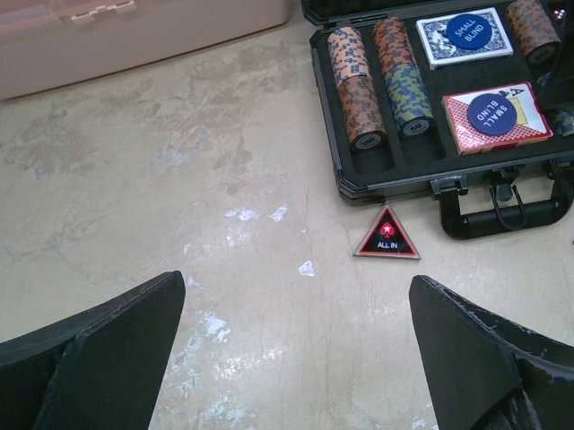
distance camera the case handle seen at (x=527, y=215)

0.389 m

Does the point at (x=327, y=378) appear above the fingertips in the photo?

no

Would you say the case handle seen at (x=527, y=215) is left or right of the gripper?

right

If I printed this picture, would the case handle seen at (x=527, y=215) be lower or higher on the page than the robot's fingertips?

higher

